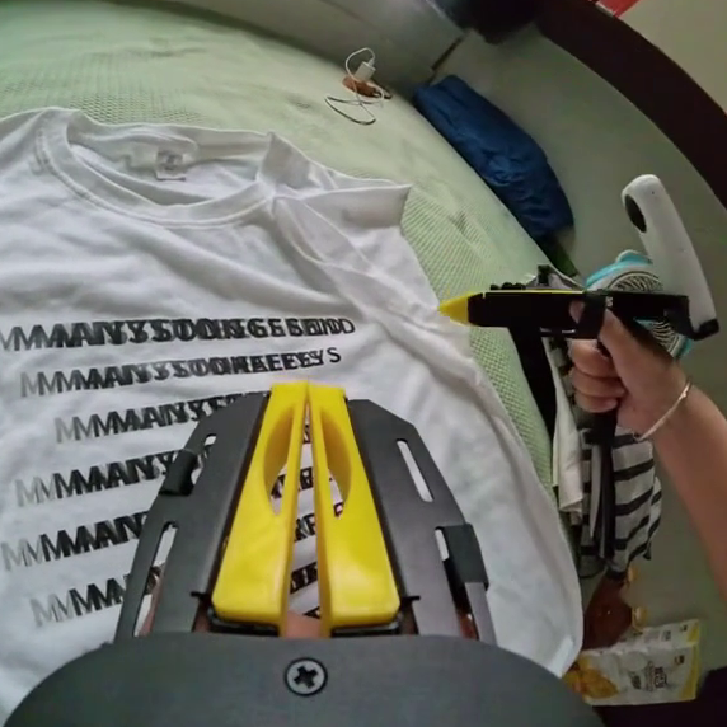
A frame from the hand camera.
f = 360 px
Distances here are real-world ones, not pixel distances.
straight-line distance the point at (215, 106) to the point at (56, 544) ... 0.616 meters
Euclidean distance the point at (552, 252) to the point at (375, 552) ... 1.570 meters
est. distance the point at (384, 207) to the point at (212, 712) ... 0.546 meters
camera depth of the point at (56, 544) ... 0.127 meters
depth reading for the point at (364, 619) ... 0.057 meters
